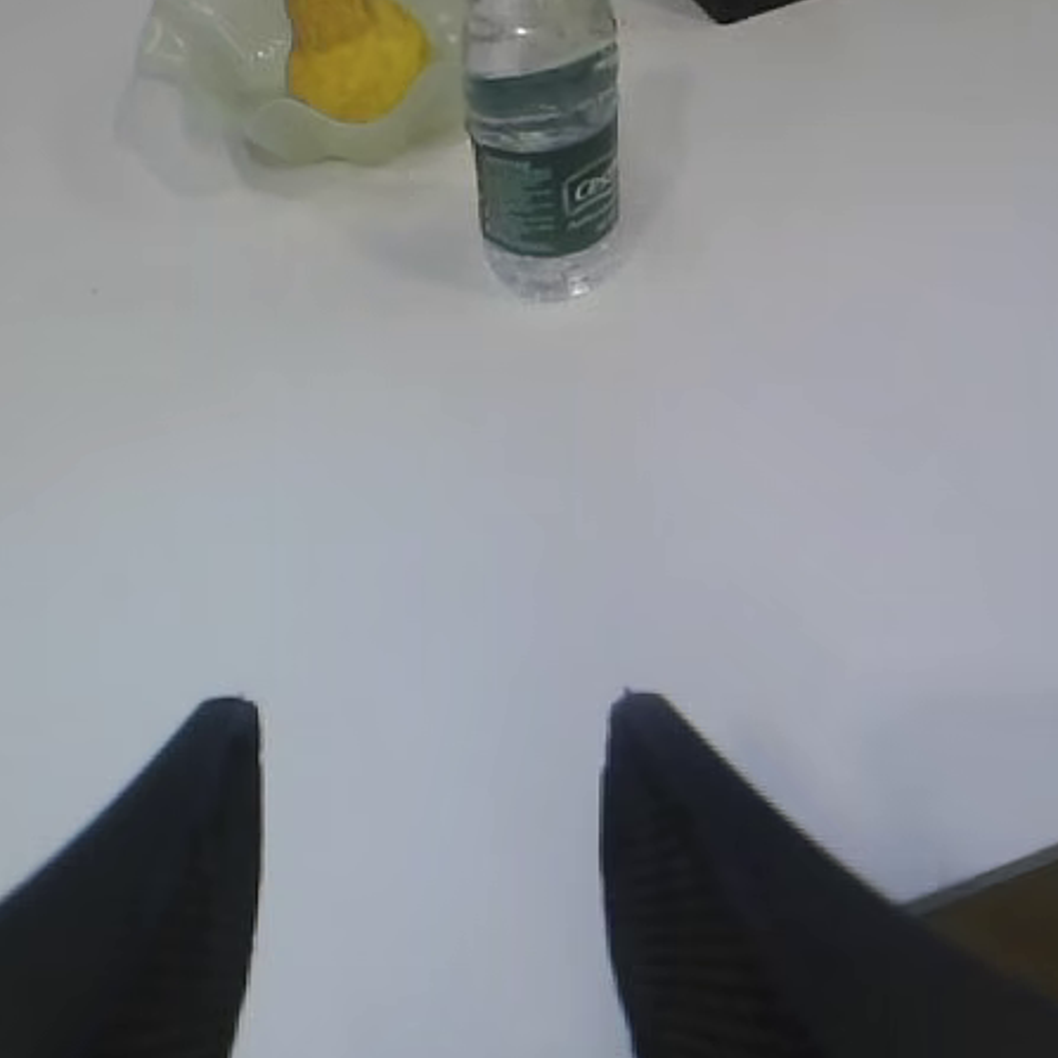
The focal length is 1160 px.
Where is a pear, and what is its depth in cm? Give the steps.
Location: (353, 43)
Edges: (290, 16), (411, 89)
Size in pixels = sqrt((411 - 290)**2 + (89 - 16)**2) = 141 px
Real size ~ 6.7 cm
Depth = focal length * real size / size in pixels = 1160 * 6.7 / 141 = 55.1 cm
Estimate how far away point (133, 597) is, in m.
0.444
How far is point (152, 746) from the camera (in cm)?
40.4
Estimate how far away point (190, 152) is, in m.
0.624
